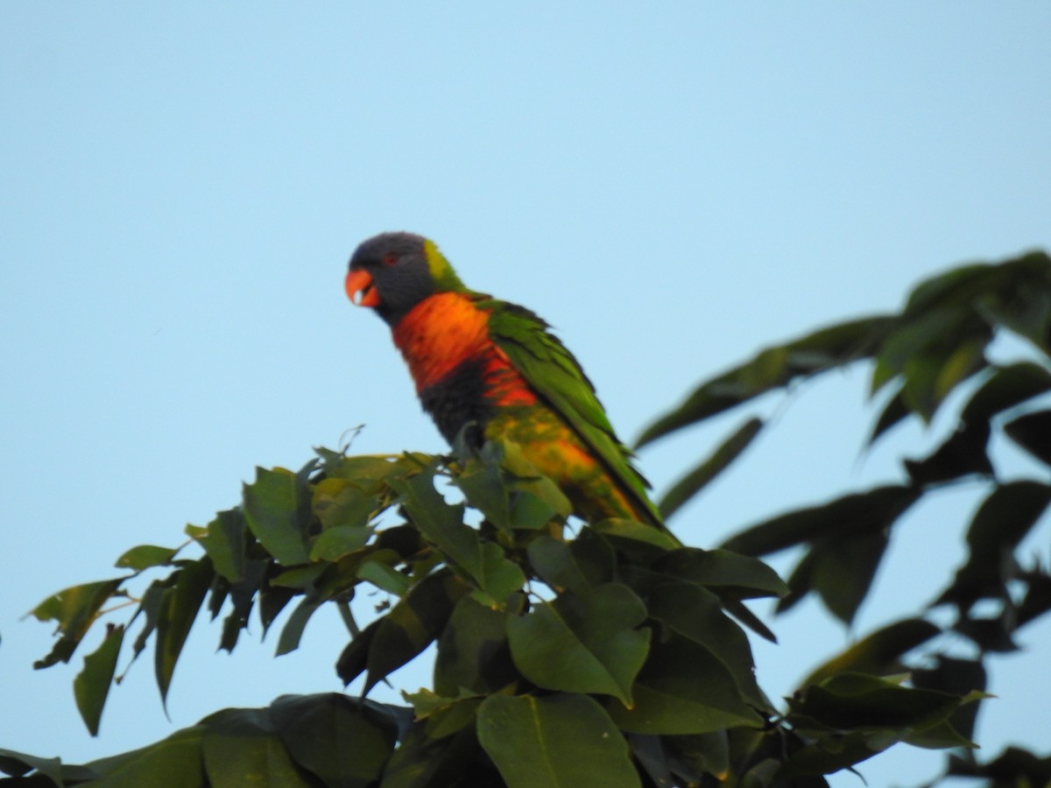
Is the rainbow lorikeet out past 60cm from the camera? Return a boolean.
True

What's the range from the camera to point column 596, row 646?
48.5cm.

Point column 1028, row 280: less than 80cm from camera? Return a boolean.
True

